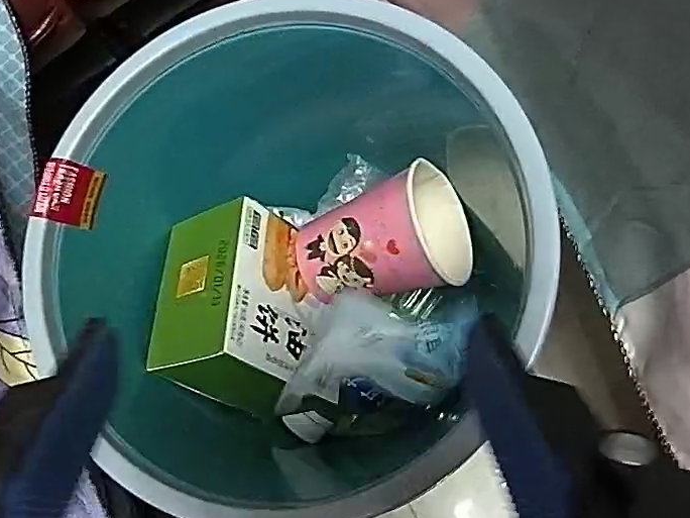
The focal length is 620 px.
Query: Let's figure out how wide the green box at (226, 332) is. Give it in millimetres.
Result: 81 millimetres.
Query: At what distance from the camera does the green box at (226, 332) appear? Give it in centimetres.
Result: 29.6 centimetres.
